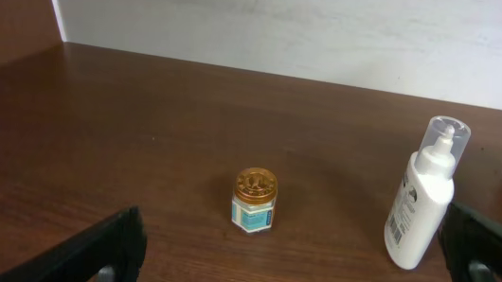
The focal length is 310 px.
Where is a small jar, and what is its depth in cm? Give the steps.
Location: (254, 197)
Endpoints: (249, 232), (259, 168)
Size in the image = √((259 − 249)² + (232 − 168)²) = 65 px
Real size ≈ 6.0 cm
Distance from the camera = focal length × real size / size in the image = 310 × 6.0 / 65 = 28.6 cm
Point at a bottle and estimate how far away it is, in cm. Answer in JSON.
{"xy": [424, 195], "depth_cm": 23.1}
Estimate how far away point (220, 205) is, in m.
0.318
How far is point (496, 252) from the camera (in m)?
0.070
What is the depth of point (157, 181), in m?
0.338
